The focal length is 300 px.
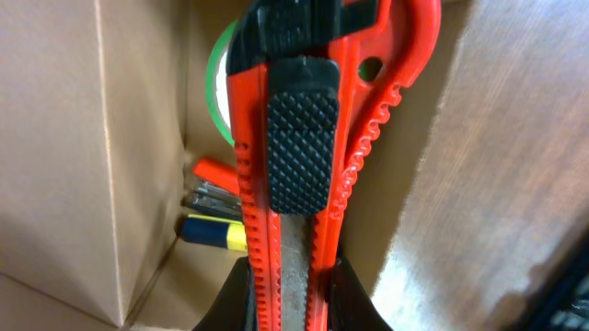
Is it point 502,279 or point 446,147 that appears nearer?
point 446,147

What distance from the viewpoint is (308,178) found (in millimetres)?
64

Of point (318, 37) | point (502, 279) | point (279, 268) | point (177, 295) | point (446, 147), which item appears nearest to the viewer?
point (318, 37)

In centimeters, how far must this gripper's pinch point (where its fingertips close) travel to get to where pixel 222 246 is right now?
14.3

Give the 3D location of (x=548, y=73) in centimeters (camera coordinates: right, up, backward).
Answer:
(18.2, 6.7, -21.2)

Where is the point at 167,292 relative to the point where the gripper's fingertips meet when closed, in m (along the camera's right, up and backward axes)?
(-0.080, -0.047, -0.093)

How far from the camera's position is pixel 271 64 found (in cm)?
5.6

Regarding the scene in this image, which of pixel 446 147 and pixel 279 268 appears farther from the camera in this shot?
pixel 446 147

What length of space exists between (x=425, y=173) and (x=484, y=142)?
5.0cm

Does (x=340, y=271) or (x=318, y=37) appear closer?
(x=318, y=37)

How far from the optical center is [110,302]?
0.160 metres

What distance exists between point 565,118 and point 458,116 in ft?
0.276

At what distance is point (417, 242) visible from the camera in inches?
10.58

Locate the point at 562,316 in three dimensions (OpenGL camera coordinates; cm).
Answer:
(26.1, -14.7, -28.9)

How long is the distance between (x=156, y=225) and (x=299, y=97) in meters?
0.171

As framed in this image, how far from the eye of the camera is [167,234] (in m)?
0.215

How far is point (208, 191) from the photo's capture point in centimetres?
23.6

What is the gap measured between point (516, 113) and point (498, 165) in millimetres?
43

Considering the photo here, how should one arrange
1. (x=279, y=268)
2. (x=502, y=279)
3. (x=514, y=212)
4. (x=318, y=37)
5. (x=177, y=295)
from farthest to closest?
(x=502, y=279) > (x=514, y=212) > (x=177, y=295) > (x=279, y=268) > (x=318, y=37)

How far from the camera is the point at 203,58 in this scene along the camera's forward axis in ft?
0.659

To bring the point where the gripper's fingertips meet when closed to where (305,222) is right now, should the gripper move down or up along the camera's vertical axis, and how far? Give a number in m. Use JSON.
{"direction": "up", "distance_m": 0.020}

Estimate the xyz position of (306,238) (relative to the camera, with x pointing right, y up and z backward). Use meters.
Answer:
(0.003, -0.018, -0.074)

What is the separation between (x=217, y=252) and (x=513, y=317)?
0.317m

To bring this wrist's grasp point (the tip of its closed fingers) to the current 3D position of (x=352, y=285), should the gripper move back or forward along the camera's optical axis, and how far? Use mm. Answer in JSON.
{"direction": "back", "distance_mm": 23}

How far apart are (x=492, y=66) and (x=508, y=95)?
0.026 meters

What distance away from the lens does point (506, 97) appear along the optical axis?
21.9 cm

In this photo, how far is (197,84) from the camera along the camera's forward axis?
20.7 centimetres
